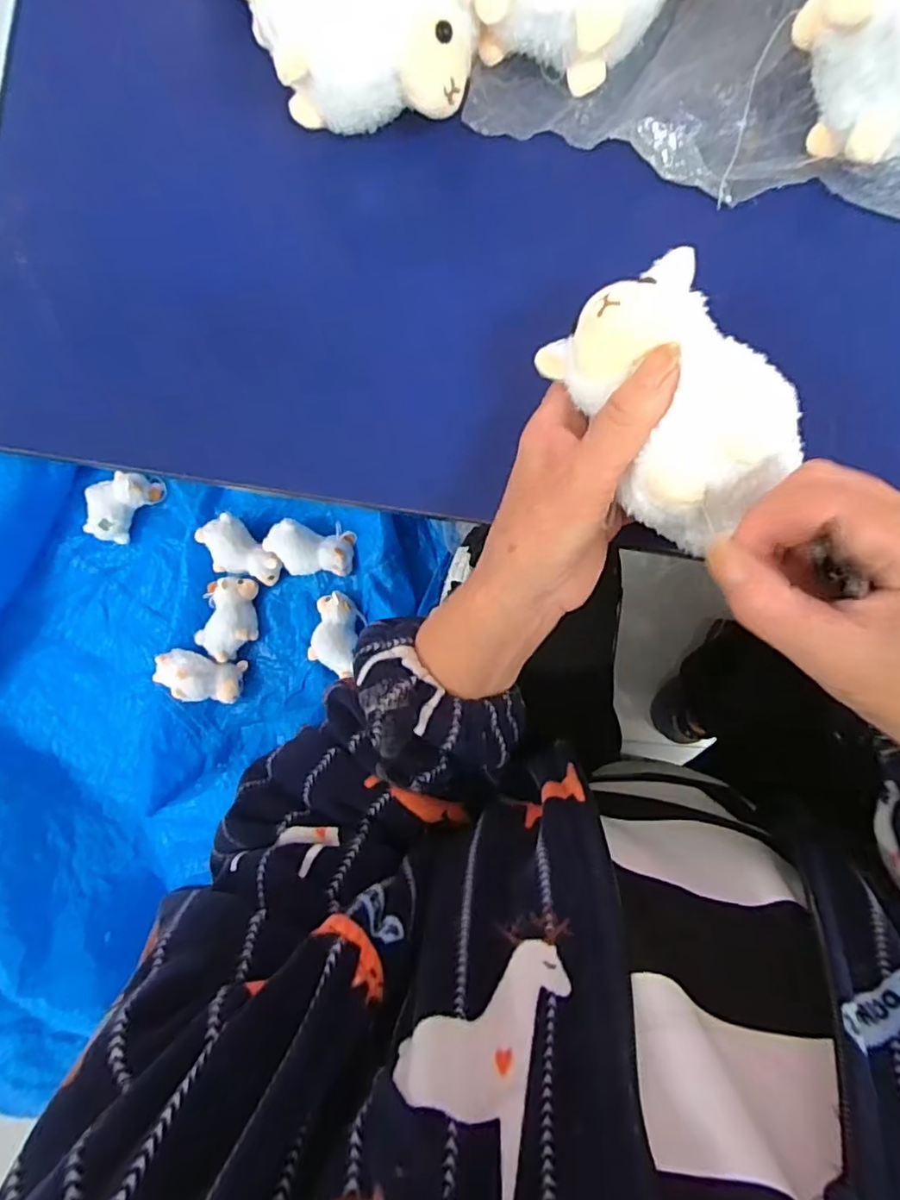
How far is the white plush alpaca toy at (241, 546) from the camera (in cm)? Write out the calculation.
Edges: (208, 521), (272, 586)
Actual span ≈ 13.5 cm
Apparent span = √((272 - 208)² + (586 - 521)²) = 91 px
Focal length ≈ 590 px
Depth = focal length × actual span / apparent span = 590 × 13.5 / 91 = 87.5 cm
